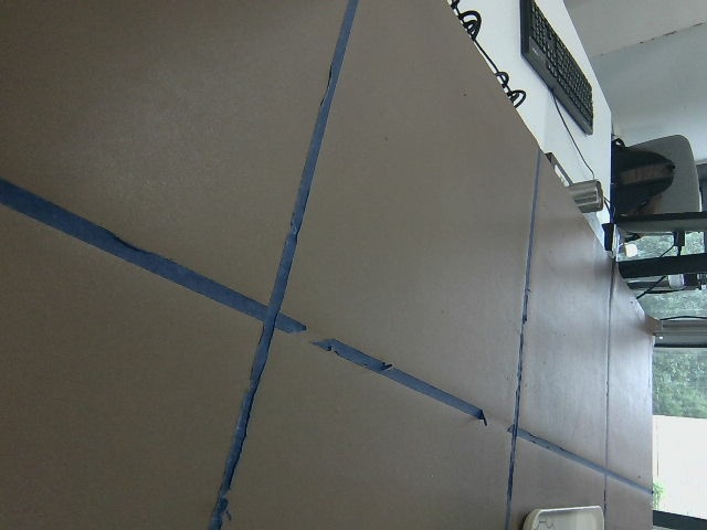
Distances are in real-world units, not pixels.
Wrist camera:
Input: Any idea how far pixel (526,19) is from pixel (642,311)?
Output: 0.722 meters
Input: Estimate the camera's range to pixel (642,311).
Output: 1.223 meters
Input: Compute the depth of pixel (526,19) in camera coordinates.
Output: 1.005 meters
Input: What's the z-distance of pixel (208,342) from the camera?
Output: 0.286 meters
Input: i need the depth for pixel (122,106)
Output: 0.259 meters
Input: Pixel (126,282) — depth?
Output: 0.253 meters
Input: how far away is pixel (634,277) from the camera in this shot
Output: 1.136 meters
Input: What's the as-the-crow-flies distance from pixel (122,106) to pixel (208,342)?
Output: 0.131 meters
